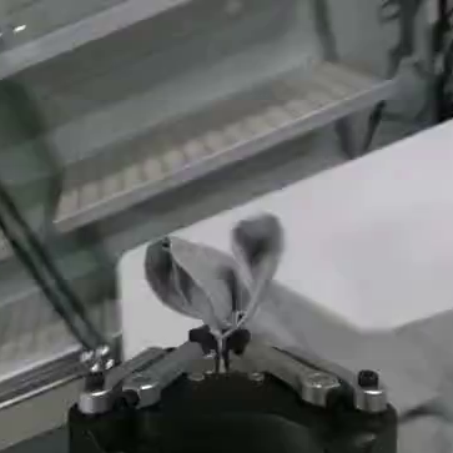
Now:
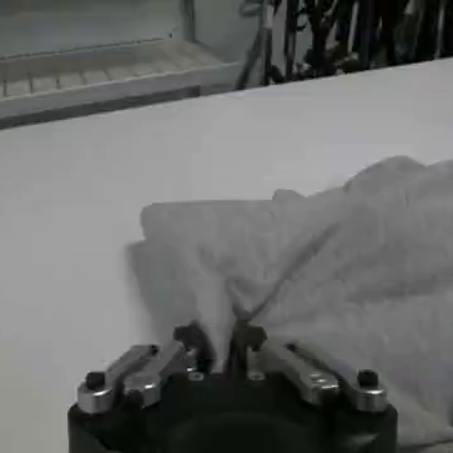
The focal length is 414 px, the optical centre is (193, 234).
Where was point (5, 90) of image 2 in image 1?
[185, 154]
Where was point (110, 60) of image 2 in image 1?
[263, 102]
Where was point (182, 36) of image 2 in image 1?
[322, 59]
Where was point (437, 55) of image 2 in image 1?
out of view
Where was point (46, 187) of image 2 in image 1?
[306, 268]
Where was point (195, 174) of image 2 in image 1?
[437, 239]
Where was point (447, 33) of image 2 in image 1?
out of view
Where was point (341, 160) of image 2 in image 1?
out of view
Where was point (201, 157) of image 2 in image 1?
[433, 219]
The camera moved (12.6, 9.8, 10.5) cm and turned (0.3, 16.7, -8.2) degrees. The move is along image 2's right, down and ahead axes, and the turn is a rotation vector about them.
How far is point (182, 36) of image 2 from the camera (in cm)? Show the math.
Same point in image 1: (322, 59)
Lens distortion: small
With the camera's turn undone = (322, 59) rotated by (-0.3, -16.7, 8.2) degrees = (219, 81)
Parallax in y = 81 - 36 = 45 px
Pixels from centre = 81 - 234 = -153 px
Depth = (focal length × move down - pixels from centre × move ahead) / parallax = (414 × 9.8 - (-153) × 10.5) / 45 = (4057.2 - (-1606.5)) / 45 = 5663.7 / 45 = 125.9 cm
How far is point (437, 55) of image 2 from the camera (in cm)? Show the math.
Same point in image 1: out of view, so can't triangulate
Depth ≈ 129.3 cm
